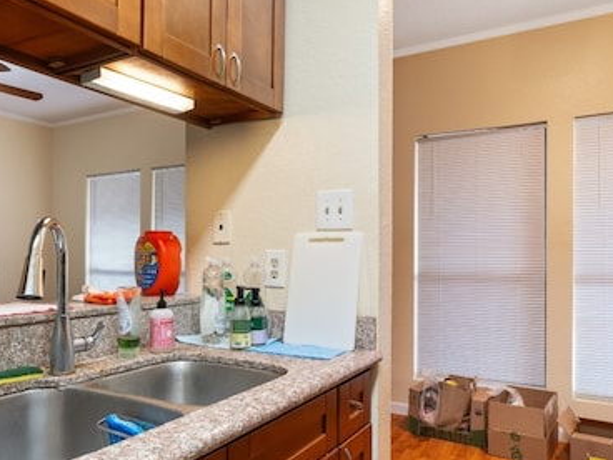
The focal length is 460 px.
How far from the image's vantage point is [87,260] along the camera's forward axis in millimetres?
3259

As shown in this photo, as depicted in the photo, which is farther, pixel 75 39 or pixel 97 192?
pixel 97 192

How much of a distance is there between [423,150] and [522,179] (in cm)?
71

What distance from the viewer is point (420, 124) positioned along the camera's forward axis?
11.5 feet

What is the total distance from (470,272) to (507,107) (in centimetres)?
115

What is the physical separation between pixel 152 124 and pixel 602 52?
2900mm

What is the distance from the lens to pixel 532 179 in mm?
3172

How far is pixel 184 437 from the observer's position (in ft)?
2.41

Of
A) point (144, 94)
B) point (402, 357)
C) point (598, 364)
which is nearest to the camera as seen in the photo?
point (144, 94)

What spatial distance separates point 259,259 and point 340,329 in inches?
15.8

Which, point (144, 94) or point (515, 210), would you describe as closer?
point (144, 94)

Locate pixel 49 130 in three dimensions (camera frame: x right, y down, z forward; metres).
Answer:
(-2.19, -0.83, 3.91)

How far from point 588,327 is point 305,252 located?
2.33 m

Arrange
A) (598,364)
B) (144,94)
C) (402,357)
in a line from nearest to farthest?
(144,94) → (598,364) → (402,357)

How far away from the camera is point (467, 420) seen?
2994 millimetres

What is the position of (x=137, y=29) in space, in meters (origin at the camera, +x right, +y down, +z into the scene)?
(-0.40, -0.48, 1.12)

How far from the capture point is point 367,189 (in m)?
1.51

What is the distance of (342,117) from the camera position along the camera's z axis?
1.56m

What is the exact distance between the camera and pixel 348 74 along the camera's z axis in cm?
157

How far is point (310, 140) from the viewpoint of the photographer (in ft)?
5.30

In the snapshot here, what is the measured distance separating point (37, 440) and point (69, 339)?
0.78ft

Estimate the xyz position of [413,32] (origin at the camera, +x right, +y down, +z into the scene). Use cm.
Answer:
(74, -137, 336)
